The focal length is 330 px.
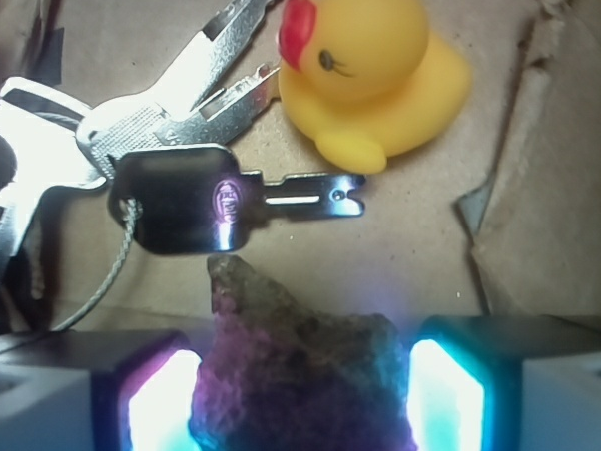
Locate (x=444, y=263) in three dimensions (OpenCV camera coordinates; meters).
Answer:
(0.029, 0.008, 0.067)

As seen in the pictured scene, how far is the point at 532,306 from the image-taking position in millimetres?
65

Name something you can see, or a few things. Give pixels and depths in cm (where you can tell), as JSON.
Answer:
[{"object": "yellow rubber duck", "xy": [370, 74], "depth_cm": 4.7}, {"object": "black-headed key", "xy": [177, 200], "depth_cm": 6.3}, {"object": "rock", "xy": [300, 390]}]

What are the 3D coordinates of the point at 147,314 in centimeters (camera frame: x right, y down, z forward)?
(-3.3, 1.9, 6.9)

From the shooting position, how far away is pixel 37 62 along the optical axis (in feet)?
0.226

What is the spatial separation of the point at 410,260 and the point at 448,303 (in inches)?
0.47

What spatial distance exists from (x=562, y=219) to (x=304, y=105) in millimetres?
56

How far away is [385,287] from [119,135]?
64mm

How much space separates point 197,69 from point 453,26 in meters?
0.054

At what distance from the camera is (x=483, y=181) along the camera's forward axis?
66 millimetres

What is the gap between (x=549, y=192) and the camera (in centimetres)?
6.4

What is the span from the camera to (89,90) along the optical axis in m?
0.070

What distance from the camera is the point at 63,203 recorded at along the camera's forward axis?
7.0 cm

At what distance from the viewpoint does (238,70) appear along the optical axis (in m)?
0.068

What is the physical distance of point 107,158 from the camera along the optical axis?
6.7 centimetres
